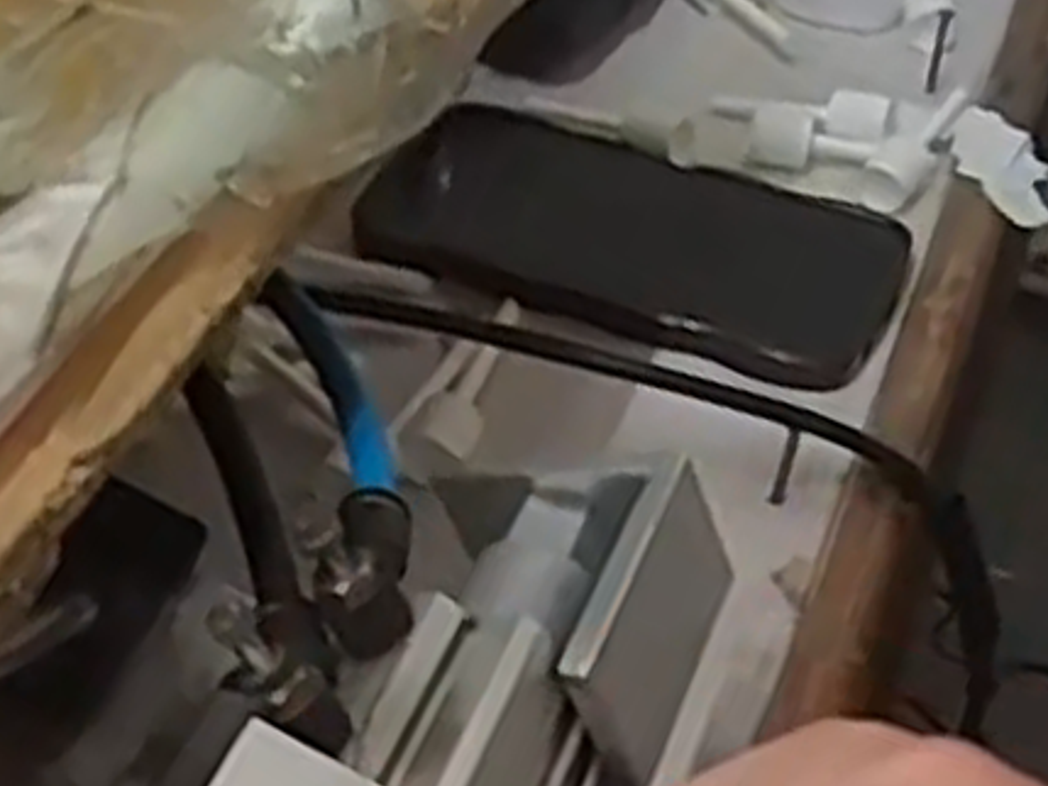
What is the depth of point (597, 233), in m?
0.54
